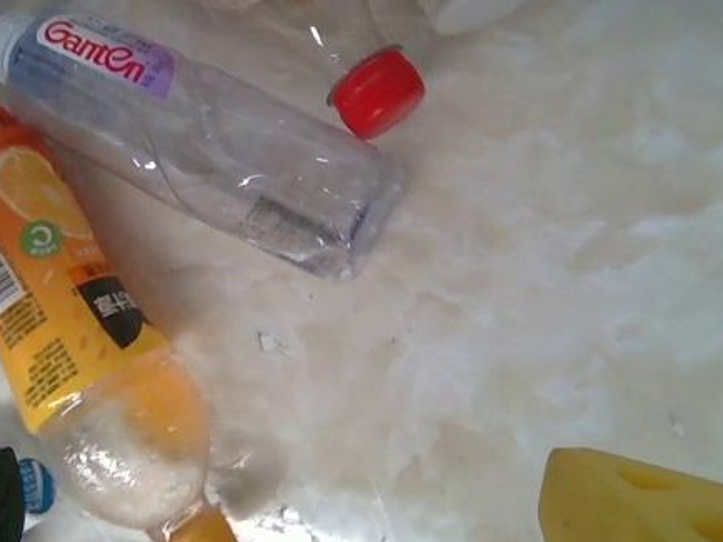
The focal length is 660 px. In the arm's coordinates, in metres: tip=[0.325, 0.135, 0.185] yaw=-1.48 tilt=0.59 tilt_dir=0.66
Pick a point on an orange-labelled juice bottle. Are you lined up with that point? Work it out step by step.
Orange-labelled juice bottle: pixel (44, 294)
Where the gripper would land: (428, 341)
Offset right in the image ≈ -0.135 m
Offset up in the image ≈ 0.019 m
Image right, in the arm's axes = (cos(yaw), sin(yaw)) = (cos(-1.48), sin(-1.48)) = (0.091, -0.996)
Image up, in the arm's axes = (-sin(yaw), cos(yaw)) = (0.996, 0.091)
Move = offset right × image right + offset up × image up = -0.135 × (0.091, -0.996) + 0.019 × (0.996, 0.091) = (0.007, 0.136) m
New position = tip + move = (0.325, 0.135) + (0.007, 0.136) = (0.332, 0.271) m
Distance to move = √(0.007² + 0.136²) = 0.136 m
Lined up (within 0.02 m)? 0.136 ≥ 0.02, so no
